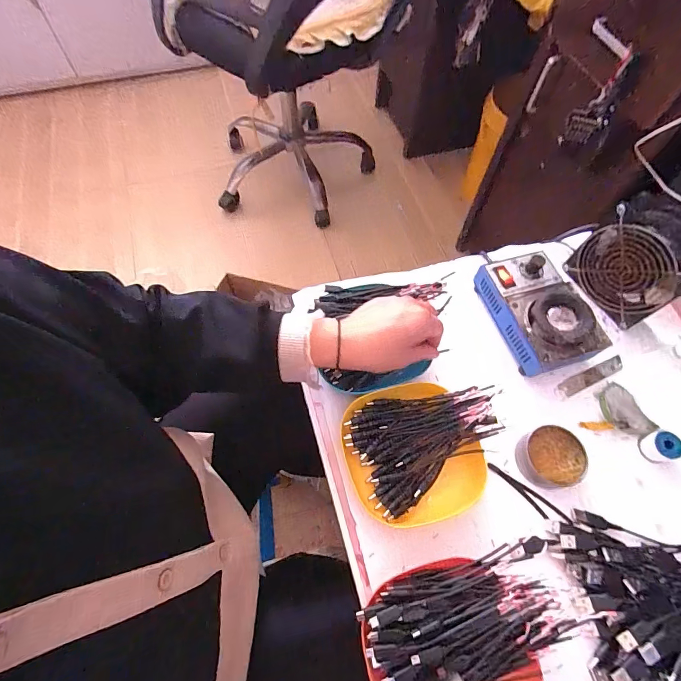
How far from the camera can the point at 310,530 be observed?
820 mm

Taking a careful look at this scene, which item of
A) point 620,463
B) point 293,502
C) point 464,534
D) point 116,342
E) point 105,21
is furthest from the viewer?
point 105,21

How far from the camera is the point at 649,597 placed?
0.340m

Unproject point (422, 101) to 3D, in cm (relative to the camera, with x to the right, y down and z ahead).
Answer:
(29.4, -85.6, 142.1)

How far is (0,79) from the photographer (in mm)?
1440

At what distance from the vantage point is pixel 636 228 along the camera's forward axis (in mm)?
440

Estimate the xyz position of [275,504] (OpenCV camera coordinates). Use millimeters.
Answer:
(-153, 386, 852)

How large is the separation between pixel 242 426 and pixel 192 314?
29.1cm

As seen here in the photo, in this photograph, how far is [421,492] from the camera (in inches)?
14.96

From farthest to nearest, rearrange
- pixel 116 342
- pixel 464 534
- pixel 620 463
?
pixel 620 463, pixel 464 534, pixel 116 342

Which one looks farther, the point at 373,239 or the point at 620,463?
the point at 373,239

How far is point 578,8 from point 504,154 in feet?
0.950

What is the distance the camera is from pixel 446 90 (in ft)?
4.406

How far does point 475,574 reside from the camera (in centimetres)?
32.7

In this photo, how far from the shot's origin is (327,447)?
414 mm

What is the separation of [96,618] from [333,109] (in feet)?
5.587

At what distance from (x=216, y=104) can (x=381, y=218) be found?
0.743m

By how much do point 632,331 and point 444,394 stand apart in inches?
11.13

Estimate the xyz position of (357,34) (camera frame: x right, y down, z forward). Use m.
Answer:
(0.038, -0.713, 0.929)

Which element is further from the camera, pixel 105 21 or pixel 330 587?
pixel 105 21

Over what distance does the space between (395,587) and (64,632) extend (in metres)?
0.248

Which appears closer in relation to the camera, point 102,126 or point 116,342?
point 116,342

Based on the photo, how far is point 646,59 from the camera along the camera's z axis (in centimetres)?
56.3
